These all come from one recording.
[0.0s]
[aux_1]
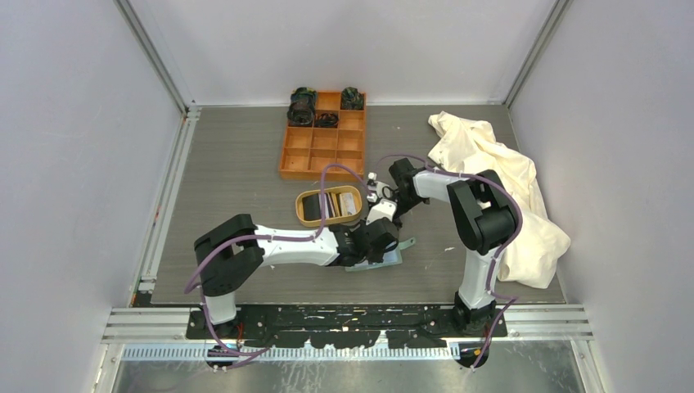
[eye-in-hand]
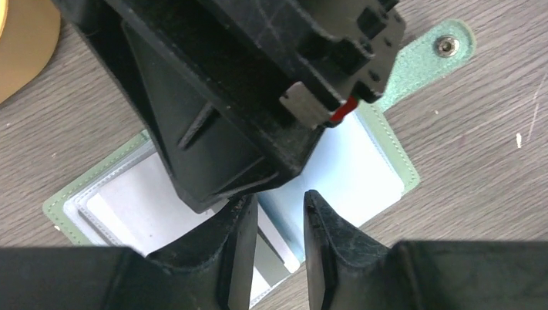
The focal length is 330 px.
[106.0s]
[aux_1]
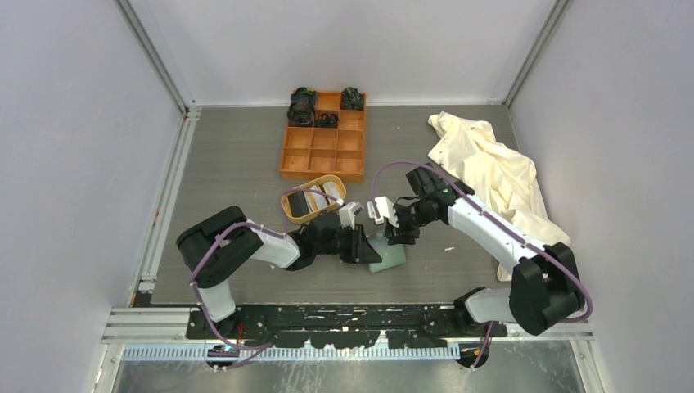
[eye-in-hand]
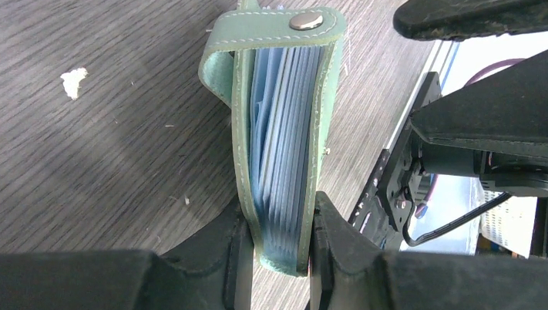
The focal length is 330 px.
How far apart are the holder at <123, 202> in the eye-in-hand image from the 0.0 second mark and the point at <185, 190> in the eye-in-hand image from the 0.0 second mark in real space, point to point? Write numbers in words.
four centimetres

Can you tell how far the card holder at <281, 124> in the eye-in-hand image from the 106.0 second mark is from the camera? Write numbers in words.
eleven centimetres

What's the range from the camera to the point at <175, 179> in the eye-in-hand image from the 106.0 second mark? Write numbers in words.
fourteen centimetres

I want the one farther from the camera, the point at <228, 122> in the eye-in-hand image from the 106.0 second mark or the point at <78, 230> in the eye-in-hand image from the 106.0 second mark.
the point at <228, 122> in the eye-in-hand image from the 106.0 second mark

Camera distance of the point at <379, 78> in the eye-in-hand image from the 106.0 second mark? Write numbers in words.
twenty-nine centimetres

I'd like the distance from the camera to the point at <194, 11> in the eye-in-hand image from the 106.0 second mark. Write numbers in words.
fourteen centimetres

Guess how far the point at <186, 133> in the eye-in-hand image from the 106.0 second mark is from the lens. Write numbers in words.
fourteen centimetres

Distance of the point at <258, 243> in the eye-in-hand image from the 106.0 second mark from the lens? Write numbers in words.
twelve centimetres

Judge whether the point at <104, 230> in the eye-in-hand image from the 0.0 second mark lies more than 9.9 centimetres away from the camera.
yes

